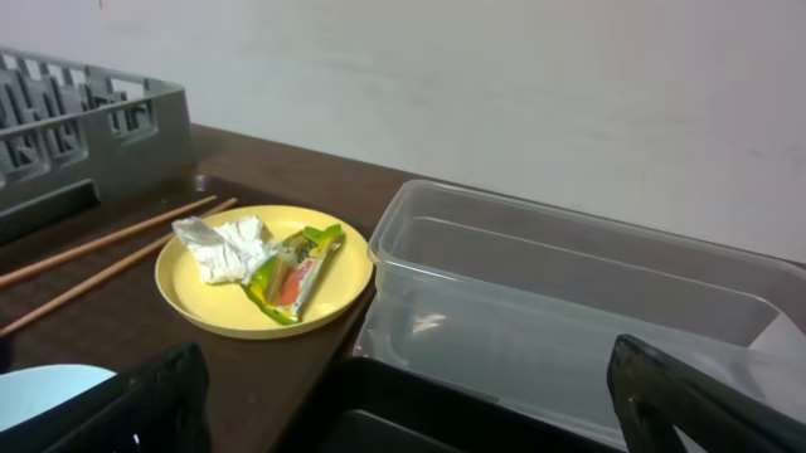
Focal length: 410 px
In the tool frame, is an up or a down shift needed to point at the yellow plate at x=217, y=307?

down

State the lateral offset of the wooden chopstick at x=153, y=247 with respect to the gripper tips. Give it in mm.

left 236 millimetres

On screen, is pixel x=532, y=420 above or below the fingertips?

below

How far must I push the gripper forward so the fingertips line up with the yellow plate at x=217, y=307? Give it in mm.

200 millimetres

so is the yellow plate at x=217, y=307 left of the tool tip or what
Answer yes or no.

yes

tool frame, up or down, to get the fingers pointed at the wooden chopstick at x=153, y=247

down

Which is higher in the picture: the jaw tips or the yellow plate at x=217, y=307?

the yellow plate at x=217, y=307

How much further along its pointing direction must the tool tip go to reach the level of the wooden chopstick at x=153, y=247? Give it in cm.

26.9 centimetres

